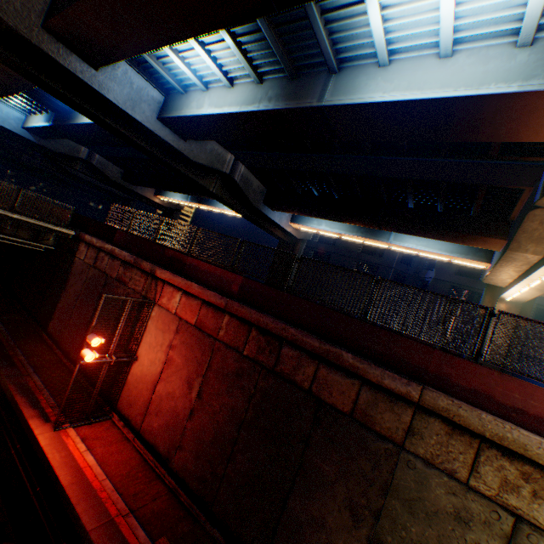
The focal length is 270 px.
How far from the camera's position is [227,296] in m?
9.70

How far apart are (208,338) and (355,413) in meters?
5.30

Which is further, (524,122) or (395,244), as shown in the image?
(395,244)

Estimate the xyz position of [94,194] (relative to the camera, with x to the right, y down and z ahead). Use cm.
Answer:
(-4561, -2002, 7000)

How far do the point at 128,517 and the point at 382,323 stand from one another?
28.2 feet

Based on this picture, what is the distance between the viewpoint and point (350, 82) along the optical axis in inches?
370

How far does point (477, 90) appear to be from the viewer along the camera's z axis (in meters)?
7.30

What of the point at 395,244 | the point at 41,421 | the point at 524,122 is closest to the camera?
the point at 524,122

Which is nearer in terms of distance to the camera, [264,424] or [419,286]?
[264,424]

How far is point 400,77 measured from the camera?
8.49 m

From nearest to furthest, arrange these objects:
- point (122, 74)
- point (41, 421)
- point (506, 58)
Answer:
point (506, 58), point (41, 421), point (122, 74)

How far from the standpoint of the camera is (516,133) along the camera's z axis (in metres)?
8.05

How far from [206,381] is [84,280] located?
10.3 m

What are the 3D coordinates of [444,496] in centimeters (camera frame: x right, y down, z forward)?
(351, 459, 555)

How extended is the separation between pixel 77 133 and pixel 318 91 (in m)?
24.7

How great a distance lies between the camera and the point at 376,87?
29.1ft

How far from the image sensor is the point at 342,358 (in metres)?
6.94

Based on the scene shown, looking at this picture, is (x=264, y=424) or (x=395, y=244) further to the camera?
(x=395, y=244)

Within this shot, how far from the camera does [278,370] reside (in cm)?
795

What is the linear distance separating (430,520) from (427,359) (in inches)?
125

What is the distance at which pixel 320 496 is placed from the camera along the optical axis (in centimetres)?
674

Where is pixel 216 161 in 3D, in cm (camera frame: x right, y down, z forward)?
(-400, -798, 1956)

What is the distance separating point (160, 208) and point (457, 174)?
4379cm
